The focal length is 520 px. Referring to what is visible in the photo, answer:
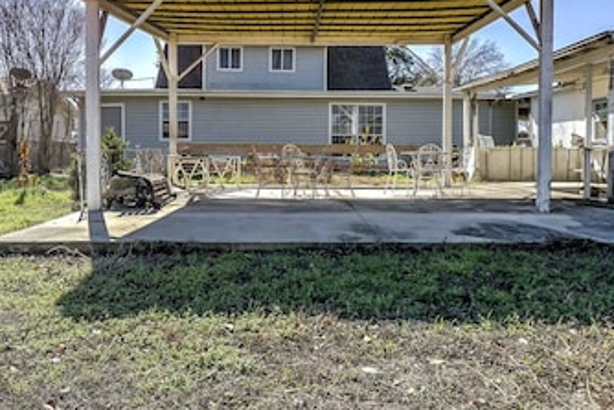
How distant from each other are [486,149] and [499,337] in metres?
10.7

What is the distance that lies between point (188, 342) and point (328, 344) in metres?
0.82

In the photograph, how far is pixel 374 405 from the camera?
2.45m

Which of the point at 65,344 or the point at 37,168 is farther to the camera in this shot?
the point at 37,168

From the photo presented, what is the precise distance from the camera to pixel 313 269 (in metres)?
4.69

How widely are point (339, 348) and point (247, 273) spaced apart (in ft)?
5.57

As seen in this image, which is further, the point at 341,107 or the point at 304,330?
the point at 341,107

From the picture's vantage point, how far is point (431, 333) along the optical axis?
329 centimetres

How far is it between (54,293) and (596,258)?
4.87 m

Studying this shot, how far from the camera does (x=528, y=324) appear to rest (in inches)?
135

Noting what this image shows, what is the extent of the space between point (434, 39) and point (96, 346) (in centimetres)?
922

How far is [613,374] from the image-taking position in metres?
2.74

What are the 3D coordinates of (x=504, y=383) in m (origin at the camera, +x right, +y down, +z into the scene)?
(0.99, 0.88, 2.66)

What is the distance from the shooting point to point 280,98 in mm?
16567

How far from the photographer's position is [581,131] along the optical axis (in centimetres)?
1448

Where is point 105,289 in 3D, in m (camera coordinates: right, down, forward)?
(-1.57, 0.65, 4.15)

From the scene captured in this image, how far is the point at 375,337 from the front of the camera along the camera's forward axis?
325 centimetres

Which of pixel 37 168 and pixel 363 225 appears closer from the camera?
pixel 363 225

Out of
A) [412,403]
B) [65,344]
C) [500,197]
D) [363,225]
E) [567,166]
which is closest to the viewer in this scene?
[412,403]

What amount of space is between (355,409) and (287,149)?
7531 millimetres

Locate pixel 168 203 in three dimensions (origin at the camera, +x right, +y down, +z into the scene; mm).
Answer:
(-2164, -51, 8178)

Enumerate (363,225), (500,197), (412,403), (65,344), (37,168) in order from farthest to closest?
(37,168) > (500,197) > (363,225) > (65,344) > (412,403)

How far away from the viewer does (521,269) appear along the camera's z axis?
461 centimetres
